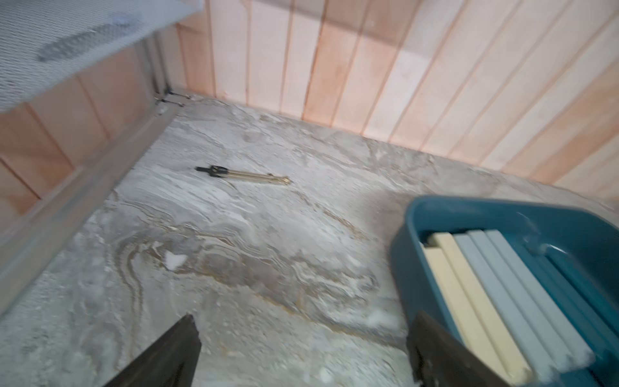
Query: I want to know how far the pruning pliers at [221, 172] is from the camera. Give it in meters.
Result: 0.301 meters
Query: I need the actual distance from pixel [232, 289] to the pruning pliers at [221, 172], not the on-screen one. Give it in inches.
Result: 5.9 inches
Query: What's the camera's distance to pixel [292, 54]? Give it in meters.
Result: 0.371 meters
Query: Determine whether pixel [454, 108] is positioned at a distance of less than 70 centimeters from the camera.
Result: Yes
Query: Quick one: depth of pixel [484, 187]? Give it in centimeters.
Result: 41.7 centimeters
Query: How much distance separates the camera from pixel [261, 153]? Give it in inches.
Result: 13.7 inches
